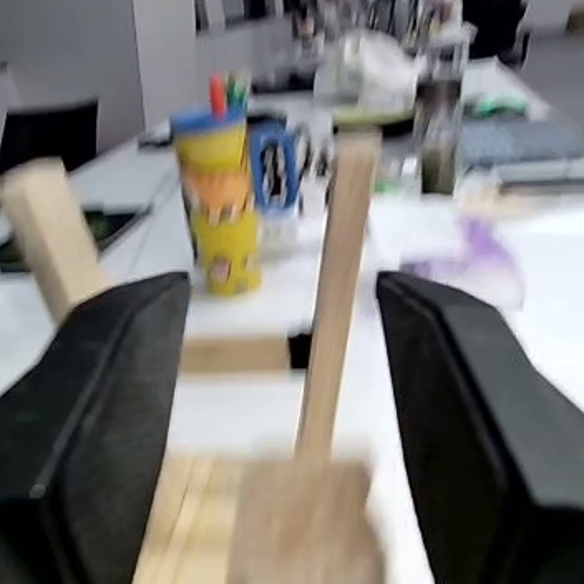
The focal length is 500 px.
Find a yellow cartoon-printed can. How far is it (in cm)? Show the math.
Position in the image: (211, 145)
Edges: (207, 111), (230, 293)
Apparent size = √((230 - 207)² + (293 - 111)²) = 183 px
Real size ≈ 20.5 cm
Distance = focal length · real size / apparent size = 500 · 20.5 / 183 = 56.0 cm
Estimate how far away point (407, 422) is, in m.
0.082
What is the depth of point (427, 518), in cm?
7.3
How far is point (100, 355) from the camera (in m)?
0.066
